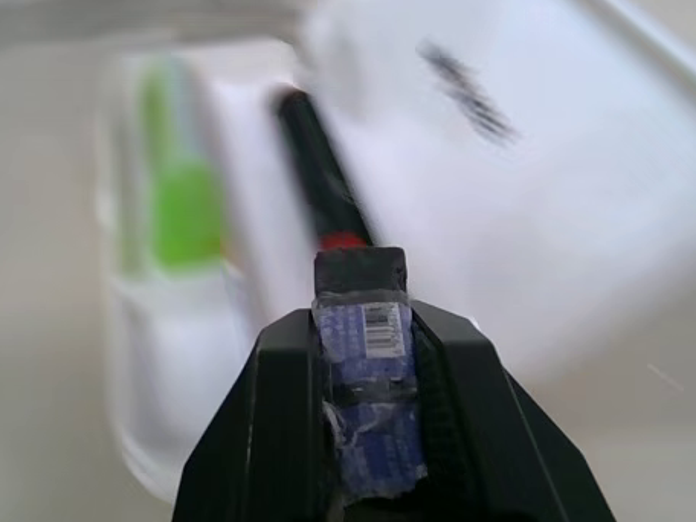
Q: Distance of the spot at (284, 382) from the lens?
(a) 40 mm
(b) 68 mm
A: (b) 68 mm
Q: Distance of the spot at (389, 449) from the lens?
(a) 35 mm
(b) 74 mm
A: (b) 74 mm
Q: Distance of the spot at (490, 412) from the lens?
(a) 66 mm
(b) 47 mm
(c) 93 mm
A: (a) 66 mm
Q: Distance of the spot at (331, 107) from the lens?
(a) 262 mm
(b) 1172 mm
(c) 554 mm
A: (a) 262 mm
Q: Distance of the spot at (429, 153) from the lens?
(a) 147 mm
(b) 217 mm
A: (b) 217 mm
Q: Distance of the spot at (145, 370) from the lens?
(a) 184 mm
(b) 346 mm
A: (a) 184 mm
